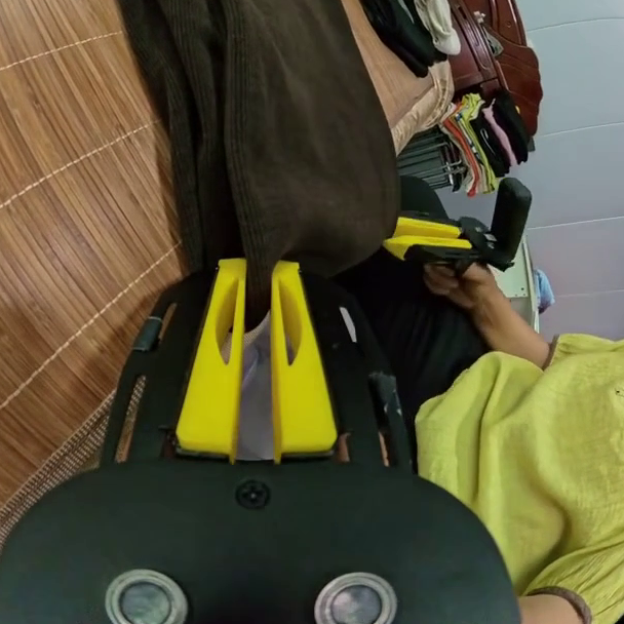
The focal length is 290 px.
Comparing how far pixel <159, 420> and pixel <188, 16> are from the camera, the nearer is pixel <159, 420>.
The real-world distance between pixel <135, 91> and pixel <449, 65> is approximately 151.7 cm.
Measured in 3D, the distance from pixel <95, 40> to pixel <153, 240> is 13.8 cm.
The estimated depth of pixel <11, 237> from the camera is 7.8 cm.
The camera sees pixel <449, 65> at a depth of 97.4 cm.
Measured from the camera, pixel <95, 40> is 8.8 cm away.
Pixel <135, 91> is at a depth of 11.7 cm.
